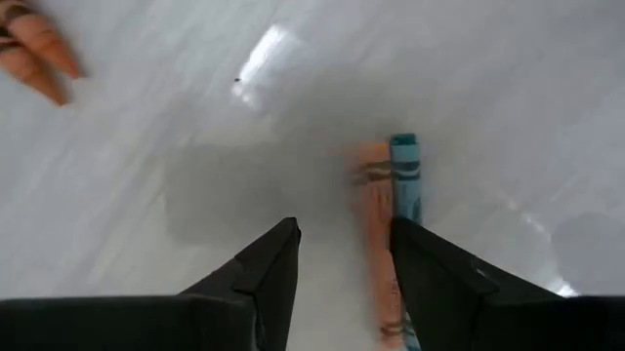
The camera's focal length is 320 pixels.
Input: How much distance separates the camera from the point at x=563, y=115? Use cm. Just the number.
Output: 9.5
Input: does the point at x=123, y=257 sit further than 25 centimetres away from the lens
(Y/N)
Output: N
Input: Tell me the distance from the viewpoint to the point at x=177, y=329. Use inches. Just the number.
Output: 1.4
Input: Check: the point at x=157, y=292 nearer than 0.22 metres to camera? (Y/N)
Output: Y
